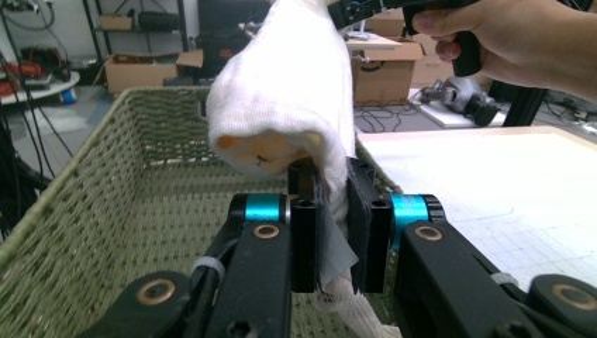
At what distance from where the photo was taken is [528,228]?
1.293ft

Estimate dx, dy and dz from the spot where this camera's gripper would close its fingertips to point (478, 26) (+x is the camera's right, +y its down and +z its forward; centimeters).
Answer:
(13.6, -12.4, 13.3)

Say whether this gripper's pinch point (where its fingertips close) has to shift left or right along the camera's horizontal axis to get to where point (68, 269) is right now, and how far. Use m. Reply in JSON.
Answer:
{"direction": "left", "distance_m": 0.181}

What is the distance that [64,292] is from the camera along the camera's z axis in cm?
21.8

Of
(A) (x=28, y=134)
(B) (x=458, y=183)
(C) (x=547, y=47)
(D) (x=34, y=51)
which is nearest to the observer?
(C) (x=547, y=47)

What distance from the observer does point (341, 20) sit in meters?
0.29

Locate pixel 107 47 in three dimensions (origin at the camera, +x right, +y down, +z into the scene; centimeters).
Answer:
(-177.2, -113.1, 281.1)

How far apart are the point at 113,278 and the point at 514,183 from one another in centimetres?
56.6

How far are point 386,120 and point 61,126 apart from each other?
7.554ft

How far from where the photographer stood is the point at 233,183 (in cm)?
42.7

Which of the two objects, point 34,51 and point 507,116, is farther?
point 34,51

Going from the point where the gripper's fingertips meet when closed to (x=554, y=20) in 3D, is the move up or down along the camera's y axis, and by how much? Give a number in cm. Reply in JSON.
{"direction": "up", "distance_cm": 11.2}

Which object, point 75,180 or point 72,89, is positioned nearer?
point 75,180

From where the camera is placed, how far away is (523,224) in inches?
15.78

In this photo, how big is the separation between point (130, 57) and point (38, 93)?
0.69 meters

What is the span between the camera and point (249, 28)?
1652 millimetres

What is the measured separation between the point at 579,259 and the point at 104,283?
1.671 ft

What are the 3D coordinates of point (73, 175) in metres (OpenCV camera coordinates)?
(-0.184, 0.005, 0.248)

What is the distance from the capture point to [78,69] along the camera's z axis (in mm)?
2604

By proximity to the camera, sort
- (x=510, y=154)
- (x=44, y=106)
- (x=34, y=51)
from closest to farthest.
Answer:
(x=510, y=154)
(x=44, y=106)
(x=34, y=51)

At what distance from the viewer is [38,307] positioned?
0.19 metres

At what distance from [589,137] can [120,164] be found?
3.27m

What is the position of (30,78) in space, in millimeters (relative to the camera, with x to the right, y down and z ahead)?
(-1899, -643, 2145)

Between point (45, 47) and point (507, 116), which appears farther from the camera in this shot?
point (45, 47)

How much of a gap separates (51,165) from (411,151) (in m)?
1.87

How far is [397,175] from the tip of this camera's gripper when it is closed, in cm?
40.3

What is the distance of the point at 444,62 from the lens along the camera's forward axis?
295.9 cm
